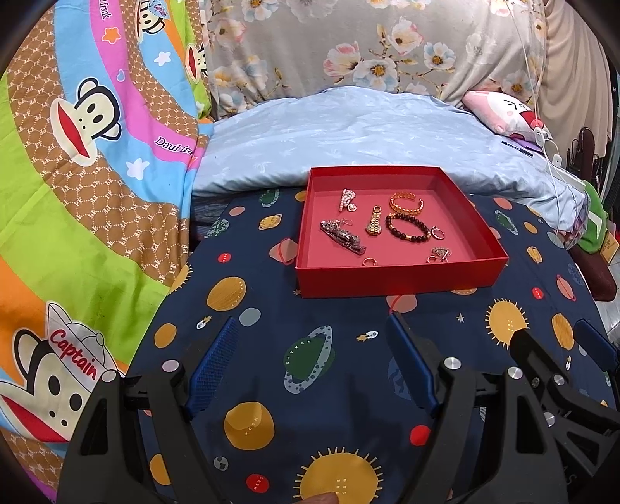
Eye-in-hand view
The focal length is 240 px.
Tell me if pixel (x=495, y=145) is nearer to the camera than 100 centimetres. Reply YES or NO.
YES
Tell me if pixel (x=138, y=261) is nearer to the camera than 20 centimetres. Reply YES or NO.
NO
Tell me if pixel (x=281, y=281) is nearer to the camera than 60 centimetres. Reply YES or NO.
YES
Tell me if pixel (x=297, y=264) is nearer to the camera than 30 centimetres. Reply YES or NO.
YES
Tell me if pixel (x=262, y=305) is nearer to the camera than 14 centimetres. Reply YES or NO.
NO
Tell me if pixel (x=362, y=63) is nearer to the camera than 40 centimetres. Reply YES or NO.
NO
